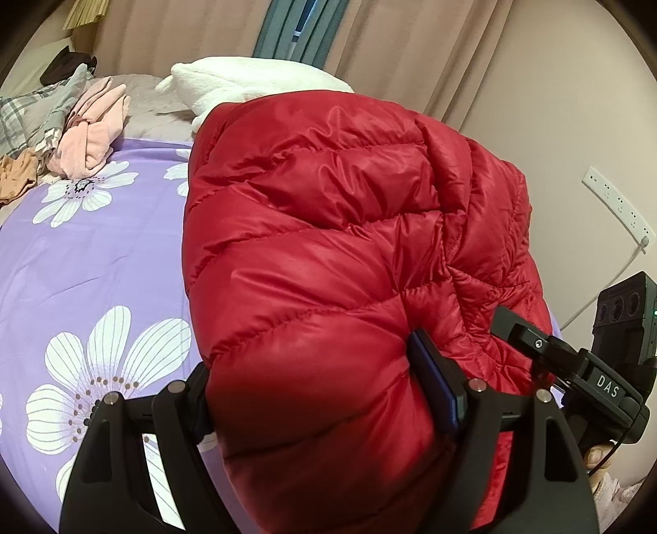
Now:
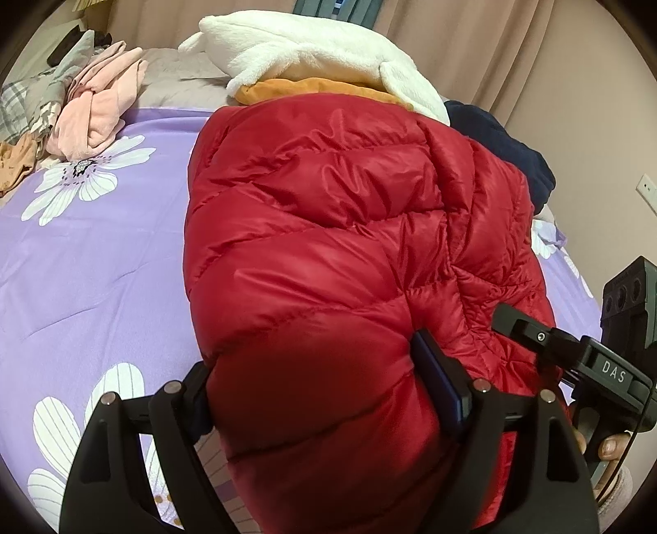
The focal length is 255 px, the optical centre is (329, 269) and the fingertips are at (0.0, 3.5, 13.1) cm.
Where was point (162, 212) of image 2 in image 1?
[144, 218]
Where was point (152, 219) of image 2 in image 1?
[137, 223]
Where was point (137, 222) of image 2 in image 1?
[127, 225]
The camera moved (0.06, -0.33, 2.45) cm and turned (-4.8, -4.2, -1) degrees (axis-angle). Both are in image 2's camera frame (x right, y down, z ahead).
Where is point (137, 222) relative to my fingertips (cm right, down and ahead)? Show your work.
Same point in image 1: (127, 225)
Lens distortion: too large to triangulate
Estimated depth: about 19.8 cm
Right of the camera: about -19.1 cm
Down from the camera: about -4.7 cm
Offset = (right, down, depth) - fingertips = (-19.1, -4.7, 19.8) - (0.0, 3.5, 13.1) = (-19.1, -8.2, 6.7) cm
Is that point where the fingertips would close? no
